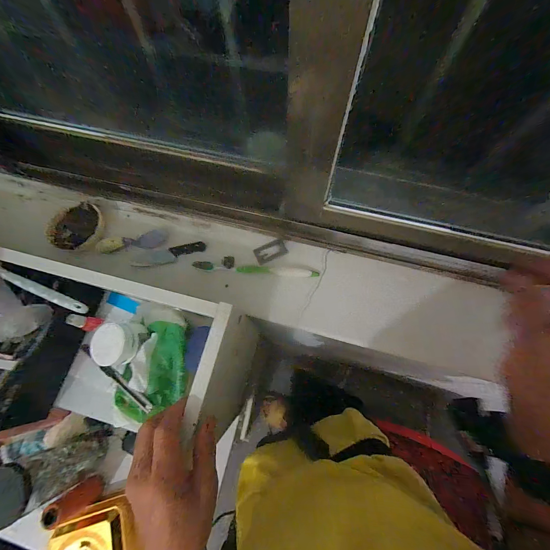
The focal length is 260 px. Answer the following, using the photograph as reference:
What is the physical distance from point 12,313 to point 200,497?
31.3cm

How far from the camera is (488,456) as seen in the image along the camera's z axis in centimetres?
26.5

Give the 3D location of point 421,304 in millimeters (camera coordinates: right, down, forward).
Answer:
(208, 42, 364)

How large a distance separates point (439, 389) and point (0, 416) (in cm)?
51.7

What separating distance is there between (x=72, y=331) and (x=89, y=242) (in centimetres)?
13.2

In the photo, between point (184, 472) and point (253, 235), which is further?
point (253, 235)

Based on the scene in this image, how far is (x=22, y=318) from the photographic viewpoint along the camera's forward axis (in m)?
0.324

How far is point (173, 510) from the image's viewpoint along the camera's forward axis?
0.210 m

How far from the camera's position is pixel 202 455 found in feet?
0.792

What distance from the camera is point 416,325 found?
36.4 centimetres

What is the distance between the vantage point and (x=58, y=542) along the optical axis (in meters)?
0.445

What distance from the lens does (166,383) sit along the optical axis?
321mm

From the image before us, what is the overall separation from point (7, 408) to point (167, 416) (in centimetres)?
22.0

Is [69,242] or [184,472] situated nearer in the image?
[184,472]

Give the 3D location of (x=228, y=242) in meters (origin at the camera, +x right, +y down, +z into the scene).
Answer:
(-0.072, -0.051, 0.399)

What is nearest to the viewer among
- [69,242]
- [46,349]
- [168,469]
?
[168,469]

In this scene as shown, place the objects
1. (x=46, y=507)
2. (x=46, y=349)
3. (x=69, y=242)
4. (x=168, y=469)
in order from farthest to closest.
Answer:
(x=46, y=507) → (x=69, y=242) → (x=46, y=349) → (x=168, y=469)

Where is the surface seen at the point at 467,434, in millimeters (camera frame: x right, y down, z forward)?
(212, 176, 283)

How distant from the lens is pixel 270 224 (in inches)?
15.91

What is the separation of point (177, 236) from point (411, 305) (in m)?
0.364

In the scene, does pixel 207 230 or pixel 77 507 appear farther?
pixel 77 507

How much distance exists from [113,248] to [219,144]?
0.351 m

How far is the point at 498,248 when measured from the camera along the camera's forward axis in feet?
1.030
